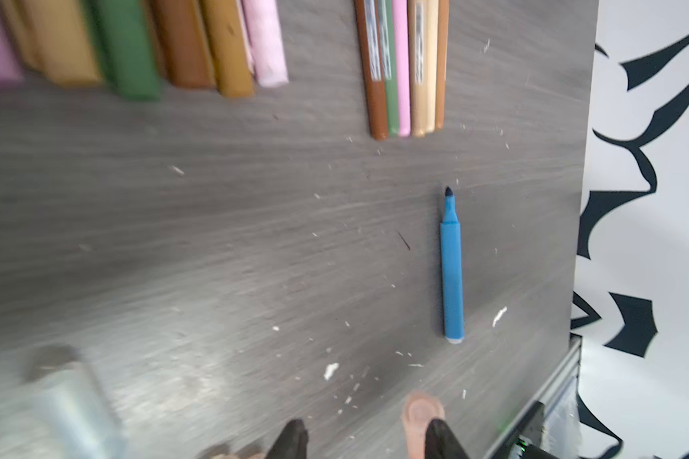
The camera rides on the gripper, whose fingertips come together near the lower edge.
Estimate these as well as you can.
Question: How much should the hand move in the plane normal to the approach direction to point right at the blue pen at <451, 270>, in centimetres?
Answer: right by 7 centimetres, then down by 4 centimetres

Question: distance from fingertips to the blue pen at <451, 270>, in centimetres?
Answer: 19 centimetres

